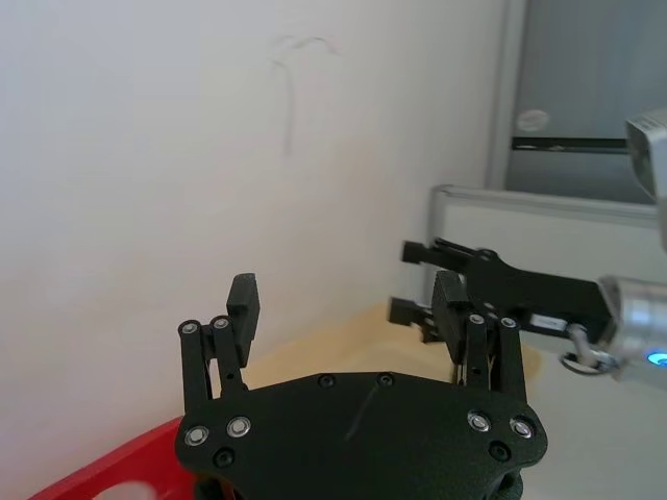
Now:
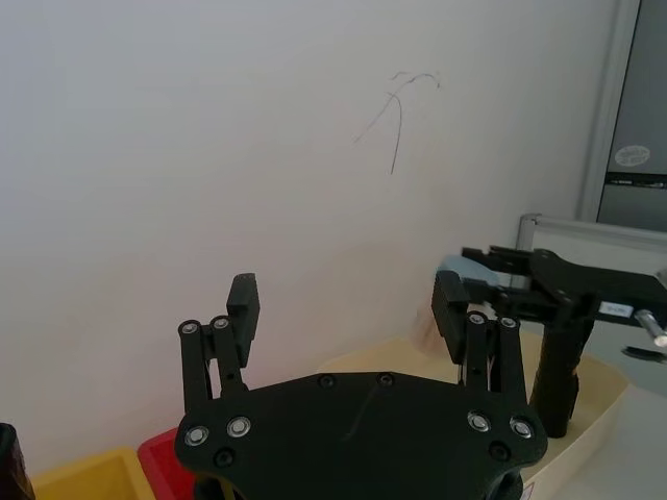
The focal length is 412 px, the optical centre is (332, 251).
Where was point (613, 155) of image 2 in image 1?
[516, 121]
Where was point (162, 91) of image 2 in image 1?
out of view
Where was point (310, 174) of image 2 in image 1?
[185, 162]
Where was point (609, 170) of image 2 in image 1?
[513, 135]
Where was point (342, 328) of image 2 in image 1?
hidden
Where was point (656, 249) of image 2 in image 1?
[559, 213]
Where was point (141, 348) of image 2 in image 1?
out of view
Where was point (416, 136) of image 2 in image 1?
[312, 110]
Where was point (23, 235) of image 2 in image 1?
out of view
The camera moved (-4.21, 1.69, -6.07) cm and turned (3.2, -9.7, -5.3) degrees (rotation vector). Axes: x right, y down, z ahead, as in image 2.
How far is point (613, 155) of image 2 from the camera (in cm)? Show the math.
Same point in image 1: (516, 121)
Lens distortion: small
With the camera's turn undone = (516, 121) rotated by (-3.2, 9.7, 5.3) degrees = (615, 157)
Parallax in x = 615 − 613 = 2 px, too small to triangulate
Estimated depth ≈ 100.6 cm
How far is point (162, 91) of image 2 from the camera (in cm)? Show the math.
Same point in image 1: out of view, so can't triangulate
Estimated depth ≈ 36.2 cm
